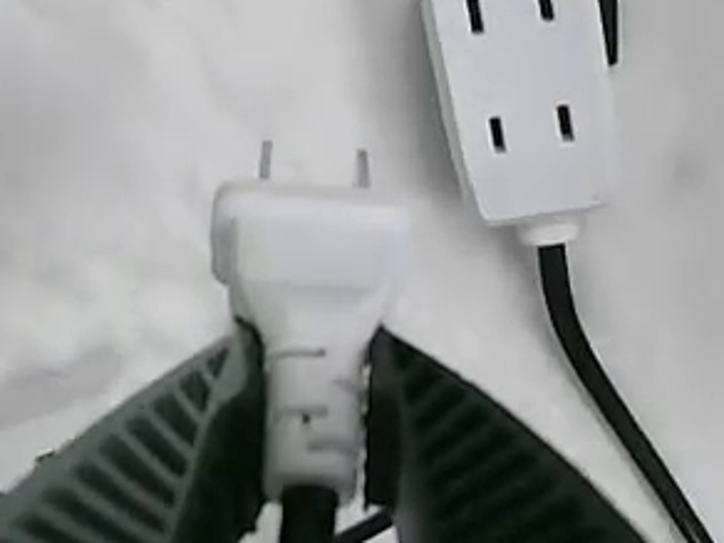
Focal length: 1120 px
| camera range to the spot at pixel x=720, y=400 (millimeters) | 245 |
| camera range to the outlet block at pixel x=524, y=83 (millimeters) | 208 |
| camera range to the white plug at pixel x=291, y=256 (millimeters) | 127 |
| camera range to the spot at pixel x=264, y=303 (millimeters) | 128 |
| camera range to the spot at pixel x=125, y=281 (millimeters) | 236 |
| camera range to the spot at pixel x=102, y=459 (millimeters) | 109 |
